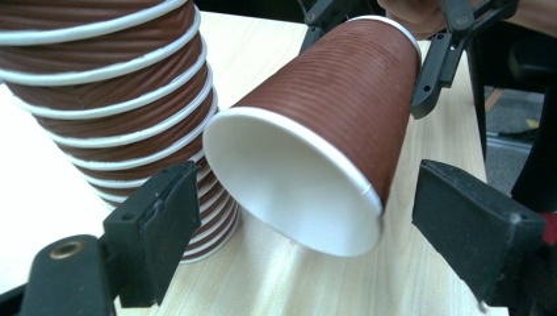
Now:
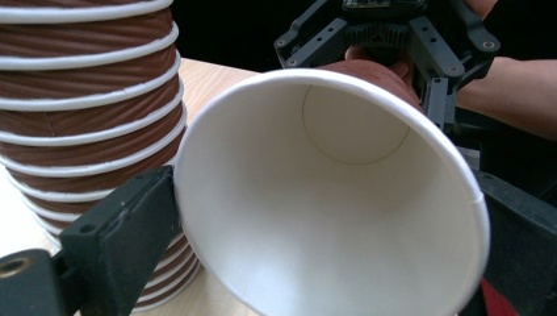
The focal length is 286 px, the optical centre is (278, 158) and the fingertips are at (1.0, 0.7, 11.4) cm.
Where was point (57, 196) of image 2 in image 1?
[98, 165]
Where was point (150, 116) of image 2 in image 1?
[174, 82]
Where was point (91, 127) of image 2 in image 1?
[117, 97]
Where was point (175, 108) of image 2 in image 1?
[199, 70]
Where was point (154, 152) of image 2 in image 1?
[184, 117]
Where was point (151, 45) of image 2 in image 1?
[165, 4]
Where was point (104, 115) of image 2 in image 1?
[128, 84]
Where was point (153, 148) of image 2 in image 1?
[182, 113]
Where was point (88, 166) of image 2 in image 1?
[121, 136]
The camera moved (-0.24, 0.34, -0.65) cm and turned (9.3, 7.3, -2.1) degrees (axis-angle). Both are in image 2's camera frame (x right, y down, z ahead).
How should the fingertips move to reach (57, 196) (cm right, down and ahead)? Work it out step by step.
Same point in image 1: (98, 165)
Lens distortion: small
Without the rotation = (98, 165) rotated by (-9.3, -7.3, 2.1) degrees = (38, 207)
Parallax in x = 38 - 57 = -19 px
Pixels from centre = 38 - 278 = -240 px
Depth = (focal length * move right - pixels from centre * move ahead) / parallax = (286 * (-0.24) - (-240) * (-0.65)) / (-19) = (-68.64 - 156) / (-19) = -224.64 / (-19) = 11.8 cm
Right of the camera: about -9.3 cm
Down from the camera: about 1.6 cm
Offset = (right, down, depth) - fingertips = (-9.3, 1.6, 11.8) - (1.0, 0.7, 11.4) = (-10.3, 0.9, 0.4) cm
Between the fingers? no
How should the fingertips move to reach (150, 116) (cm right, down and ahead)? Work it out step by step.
Same point in image 1: (174, 82)
Lens distortion: small
Without the rotation = (174, 82) rotated by (-9.3, -7.3, 2.1) degrees = (137, 123)
Parallax in x = 137 - 150 = -13 px
Pixels from centre = 137 - 278 = -141 px
Depth = (focal length * move right - pixels from centre * move ahead) / parallax = (286 * (-0.24) - (-141) * (-0.65)) / (-13) = (-68.64 - 91.65) / (-13) = -160.29 / (-13) = 12.3 cm
Right of the camera = (x - centre x) * depth / focal length = (150 - 278) * 12.3 / 286 = -5.5 cm
Down from the camera = (y - centre y) * depth / focal length = (116 - 158) * 12.3 / 286 = -1.8 cm
Offset = (right, down, depth) - fingertips = (-5.5, -1.8, 12.3) - (1.0, 0.7, 11.4) = (-6.5, -2.5, 0.9) cm
Between the fingers? no
